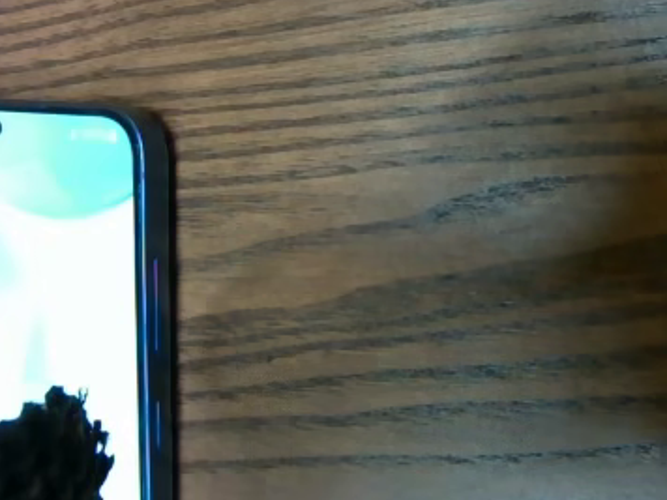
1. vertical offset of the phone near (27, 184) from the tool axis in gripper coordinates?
You'd move 2.4 centimeters up.
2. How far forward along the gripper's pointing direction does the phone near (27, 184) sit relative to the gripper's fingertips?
The phone near (27, 184) is 4.3 centimeters ahead.
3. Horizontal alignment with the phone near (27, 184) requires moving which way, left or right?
Looks like left.
